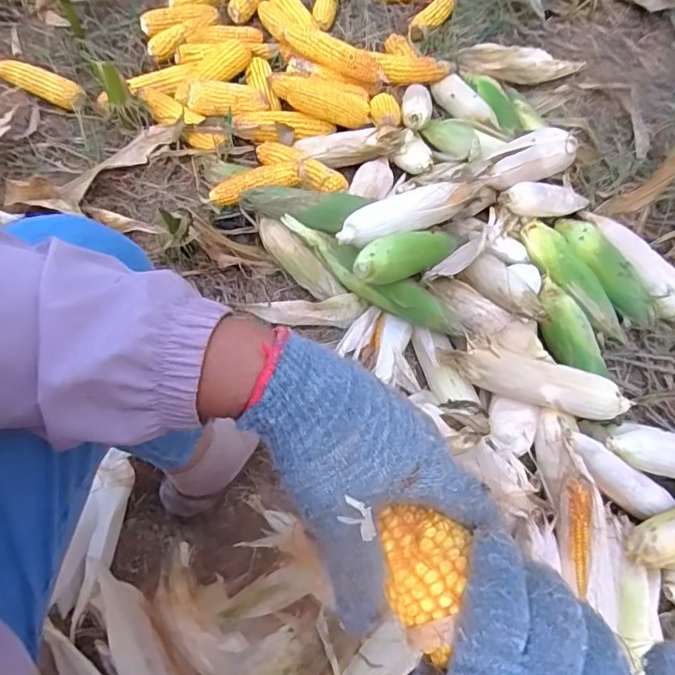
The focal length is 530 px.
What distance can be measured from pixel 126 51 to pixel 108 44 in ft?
0.13

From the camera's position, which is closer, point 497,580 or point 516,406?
point 497,580

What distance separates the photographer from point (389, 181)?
1.02 meters

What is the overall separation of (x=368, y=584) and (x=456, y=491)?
64 mm

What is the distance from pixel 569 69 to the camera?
1.29 m

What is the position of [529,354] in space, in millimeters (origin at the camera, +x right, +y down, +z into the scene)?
(286, 26, 786)

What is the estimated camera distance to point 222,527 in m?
0.73

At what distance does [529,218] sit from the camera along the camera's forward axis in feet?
3.31

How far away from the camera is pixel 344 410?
254 mm

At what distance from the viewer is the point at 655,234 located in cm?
104.6

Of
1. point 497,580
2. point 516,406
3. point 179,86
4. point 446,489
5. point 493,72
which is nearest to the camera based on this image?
point 497,580

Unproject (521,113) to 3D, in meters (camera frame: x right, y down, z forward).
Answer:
(0.415, -0.506, 1.190)

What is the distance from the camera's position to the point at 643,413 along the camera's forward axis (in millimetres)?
871

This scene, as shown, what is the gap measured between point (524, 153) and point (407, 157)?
21.8 centimetres

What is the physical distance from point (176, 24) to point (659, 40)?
133.3 centimetres

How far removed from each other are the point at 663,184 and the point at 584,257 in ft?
0.76

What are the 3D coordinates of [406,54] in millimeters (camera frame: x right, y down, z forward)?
(162, -659, 1228)

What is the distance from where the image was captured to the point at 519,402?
2.617ft

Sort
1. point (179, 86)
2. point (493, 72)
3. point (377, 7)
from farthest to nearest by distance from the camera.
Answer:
point (377, 7)
point (493, 72)
point (179, 86)

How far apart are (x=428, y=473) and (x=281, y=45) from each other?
1178mm

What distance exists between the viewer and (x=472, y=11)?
1.41 m

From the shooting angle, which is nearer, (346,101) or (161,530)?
(161,530)

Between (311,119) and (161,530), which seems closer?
(161,530)
